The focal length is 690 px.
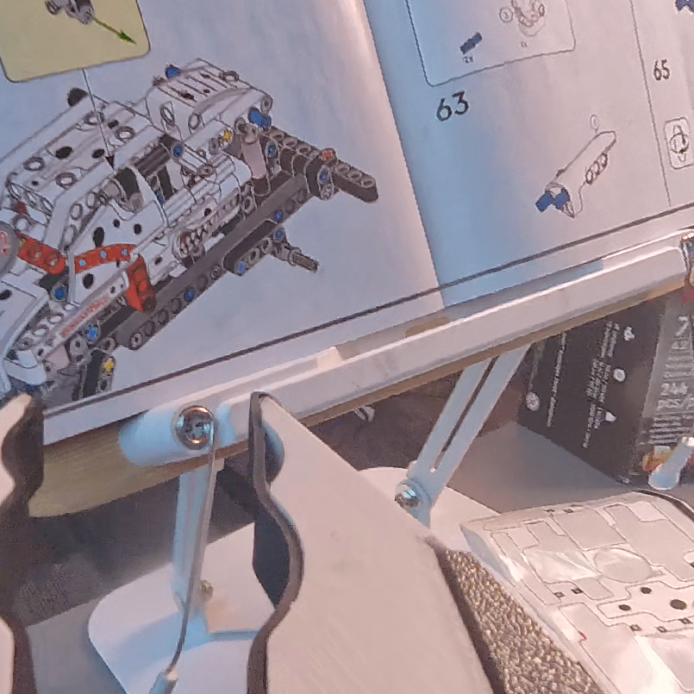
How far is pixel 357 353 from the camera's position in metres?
0.22

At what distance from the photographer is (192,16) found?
200 millimetres

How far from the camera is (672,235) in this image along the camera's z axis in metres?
0.28

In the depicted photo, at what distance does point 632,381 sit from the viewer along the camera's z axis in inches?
16.79

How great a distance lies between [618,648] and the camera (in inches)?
12.61

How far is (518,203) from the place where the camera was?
0.789 ft
